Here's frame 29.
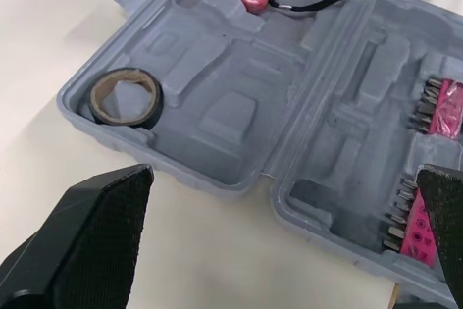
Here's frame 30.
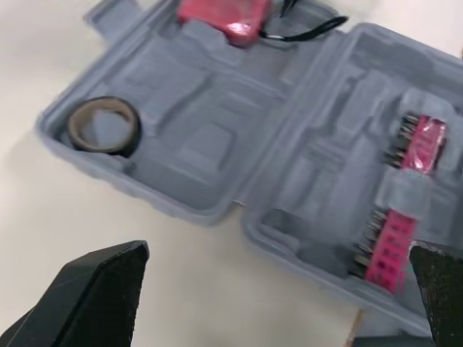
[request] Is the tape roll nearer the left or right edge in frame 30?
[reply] Left
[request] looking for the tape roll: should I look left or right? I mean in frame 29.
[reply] Left
